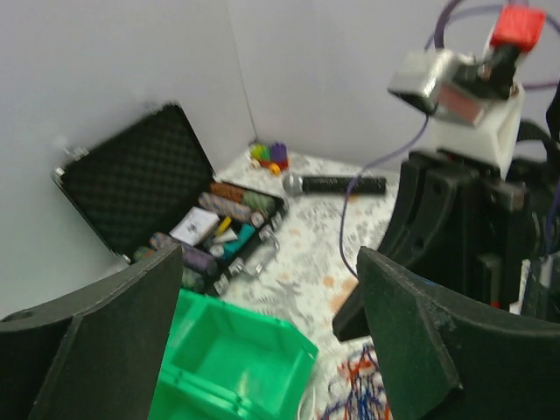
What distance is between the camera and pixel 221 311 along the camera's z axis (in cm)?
51.7

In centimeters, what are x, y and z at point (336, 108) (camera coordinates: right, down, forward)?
(15.4, -25.3, 83.1)

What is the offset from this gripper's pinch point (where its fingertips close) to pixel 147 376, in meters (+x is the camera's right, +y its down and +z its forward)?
(-0.038, 0.033, -0.043)

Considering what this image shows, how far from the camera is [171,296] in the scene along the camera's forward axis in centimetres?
13.0

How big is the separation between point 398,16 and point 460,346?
28.34 inches

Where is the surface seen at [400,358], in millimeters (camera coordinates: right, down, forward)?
(36, 41, 97)

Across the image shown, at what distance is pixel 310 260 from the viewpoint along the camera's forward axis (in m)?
0.653

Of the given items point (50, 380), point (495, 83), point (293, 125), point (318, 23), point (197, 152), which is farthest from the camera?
point (293, 125)

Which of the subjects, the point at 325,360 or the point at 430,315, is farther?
the point at 325,360

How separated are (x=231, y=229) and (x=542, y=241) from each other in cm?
57.6

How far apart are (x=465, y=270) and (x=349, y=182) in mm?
577

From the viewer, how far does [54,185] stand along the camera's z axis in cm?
61.3

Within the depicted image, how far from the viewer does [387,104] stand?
75.4 cm

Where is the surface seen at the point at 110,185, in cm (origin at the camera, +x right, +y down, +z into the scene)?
(-31.5, -5.4, 66.1)

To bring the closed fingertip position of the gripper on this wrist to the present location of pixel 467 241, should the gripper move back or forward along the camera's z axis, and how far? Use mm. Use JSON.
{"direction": "forward", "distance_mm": 35}

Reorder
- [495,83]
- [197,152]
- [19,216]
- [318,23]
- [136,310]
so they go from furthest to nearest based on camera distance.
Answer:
[197,152] > [318,23] > [19,216] > [495,83] > [136,310]

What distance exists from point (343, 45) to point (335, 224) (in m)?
0.381

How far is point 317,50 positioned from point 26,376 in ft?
2.705

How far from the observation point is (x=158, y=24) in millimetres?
698

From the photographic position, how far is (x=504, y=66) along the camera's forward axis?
0.156 metres

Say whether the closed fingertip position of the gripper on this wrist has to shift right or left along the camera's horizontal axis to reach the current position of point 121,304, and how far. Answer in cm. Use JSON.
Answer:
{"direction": "left", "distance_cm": 3.7}

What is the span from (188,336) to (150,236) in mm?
297

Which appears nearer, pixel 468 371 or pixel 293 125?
pixel 468 371

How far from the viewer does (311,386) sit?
0.480 m

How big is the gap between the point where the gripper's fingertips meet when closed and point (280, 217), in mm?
575

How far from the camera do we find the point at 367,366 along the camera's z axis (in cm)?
48.8

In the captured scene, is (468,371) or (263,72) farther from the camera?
(263,72)
